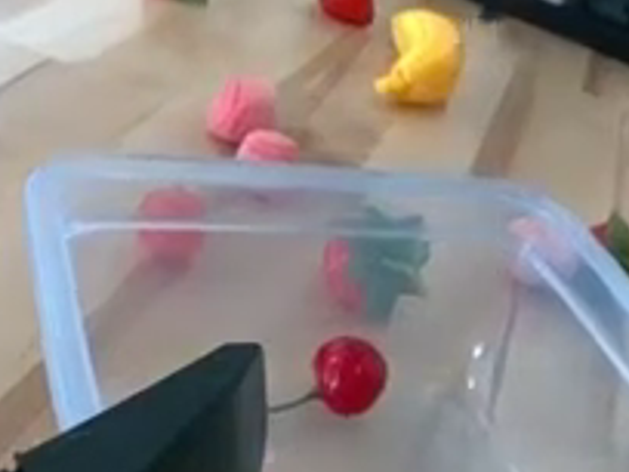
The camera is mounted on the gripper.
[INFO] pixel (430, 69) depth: 53.6 cm
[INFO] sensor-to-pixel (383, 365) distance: 33.0 cm
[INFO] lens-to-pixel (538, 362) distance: 32.5 cm
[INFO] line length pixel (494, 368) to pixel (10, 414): 15.4 cm
